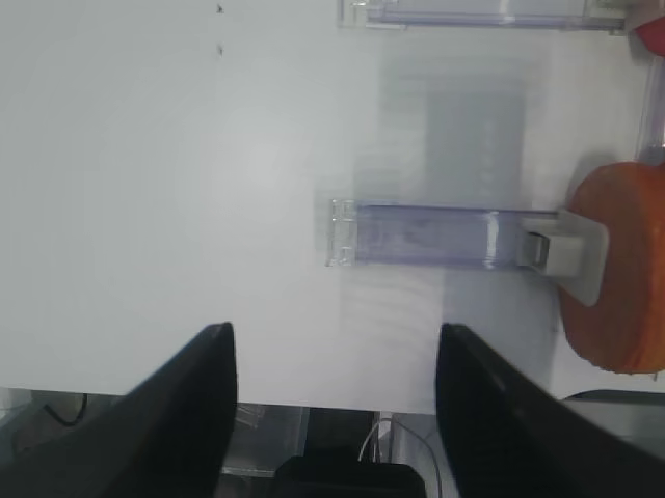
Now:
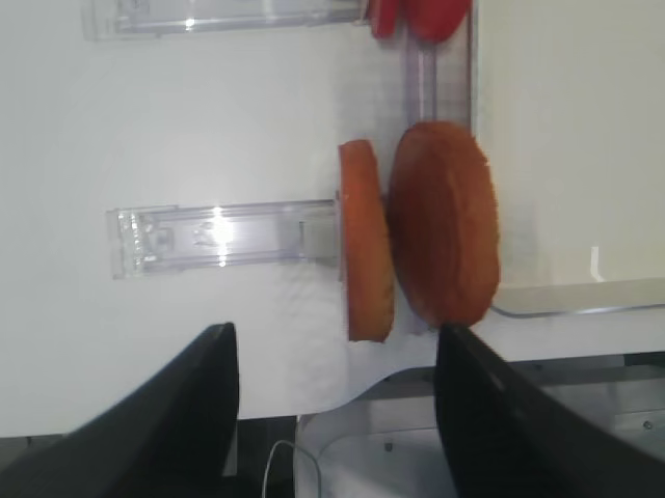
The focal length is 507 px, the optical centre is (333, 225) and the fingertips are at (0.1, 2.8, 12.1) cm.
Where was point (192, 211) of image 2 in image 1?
[411, 209]
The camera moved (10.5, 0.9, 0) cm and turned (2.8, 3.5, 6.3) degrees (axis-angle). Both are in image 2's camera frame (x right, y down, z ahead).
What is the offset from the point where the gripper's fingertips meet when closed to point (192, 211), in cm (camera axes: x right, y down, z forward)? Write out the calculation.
Match in image 1: (411, 209)
Lens distortion: small
With the camera's turn undone = (411, 209) rotated by (-2.8, -3.5, -6.3) degrees = (379, 227)
Disparity in x = 379 - 192 = 187 px
Pixels from centre = 379 - 333 = 46 px
Depth = (focal length · move right - pixels from centre · move ahead) / disparity = (507 · 10.5 - 46 · 0) / 187 = (5323.5 - 0) / 187 = 5323.5 / 187 = 28.5 cm
Right of the camera = (x - centre x) · depth / focal length = (192 - 333) · 28.5 / 507 = -7.9 cm
Down from the camera = (y - centre y) · depth / focal length = (211 - 225) · 28.5 / 507 = -0.8 cm
Offset = (right, down, depth) - fingertips = (-7.9, -0.8, 28.5) - (0.1, 2.8, 12.1) = (-8.0, -3.6, 16.4) cm
Between the fingers? no
